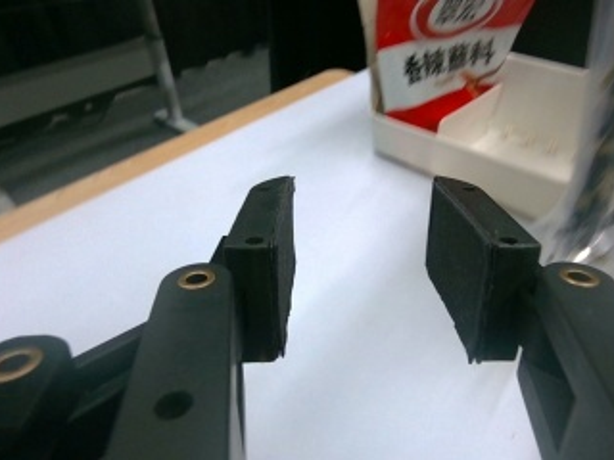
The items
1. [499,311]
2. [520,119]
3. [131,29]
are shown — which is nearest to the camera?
[499,311]

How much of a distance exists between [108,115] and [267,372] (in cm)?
217.1

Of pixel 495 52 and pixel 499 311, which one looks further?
pixel 495 52

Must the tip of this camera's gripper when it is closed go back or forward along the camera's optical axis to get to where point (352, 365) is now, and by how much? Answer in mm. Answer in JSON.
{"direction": "forward", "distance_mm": 160}

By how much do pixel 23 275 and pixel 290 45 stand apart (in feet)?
4.44

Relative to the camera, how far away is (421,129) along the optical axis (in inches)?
16.56

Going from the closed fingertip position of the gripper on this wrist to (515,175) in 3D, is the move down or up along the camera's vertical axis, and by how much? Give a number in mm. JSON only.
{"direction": "up", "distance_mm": 43}

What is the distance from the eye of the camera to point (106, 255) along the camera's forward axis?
1.171 feet

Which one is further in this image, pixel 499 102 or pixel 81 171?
pixel 81 171

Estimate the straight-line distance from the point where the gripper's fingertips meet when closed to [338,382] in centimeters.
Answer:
18.2

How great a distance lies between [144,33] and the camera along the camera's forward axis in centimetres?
170.1

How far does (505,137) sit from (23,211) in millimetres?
521

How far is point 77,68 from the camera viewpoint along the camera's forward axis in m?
1.61

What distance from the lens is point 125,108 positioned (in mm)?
2169

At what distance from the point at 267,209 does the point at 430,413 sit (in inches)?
7.92

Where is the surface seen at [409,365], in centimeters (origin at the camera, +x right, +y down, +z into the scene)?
(6.7, 8.8, 26.5)

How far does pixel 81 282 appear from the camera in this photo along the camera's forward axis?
335mm

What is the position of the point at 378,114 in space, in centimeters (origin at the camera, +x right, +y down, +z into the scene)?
(7.5, -12.1, 43.0)

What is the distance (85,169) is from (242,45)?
1367 millimetres

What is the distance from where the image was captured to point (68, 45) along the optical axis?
1886 millimetres

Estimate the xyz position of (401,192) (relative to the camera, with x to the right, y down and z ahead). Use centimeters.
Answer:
(9.4, -3.7, 40.7)

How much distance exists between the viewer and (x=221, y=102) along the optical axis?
2167mm

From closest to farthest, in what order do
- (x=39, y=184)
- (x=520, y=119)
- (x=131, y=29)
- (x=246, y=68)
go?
(x=520, y=119)
(x=39, y=184)
(x=131, y=29)
(x=246, y=68)

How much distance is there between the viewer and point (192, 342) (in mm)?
63

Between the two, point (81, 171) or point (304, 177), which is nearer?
point (304, 177)

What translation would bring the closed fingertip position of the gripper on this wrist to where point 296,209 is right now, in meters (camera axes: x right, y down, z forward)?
(-0.021, -0.014, 0.287)

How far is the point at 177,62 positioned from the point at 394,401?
2.50m
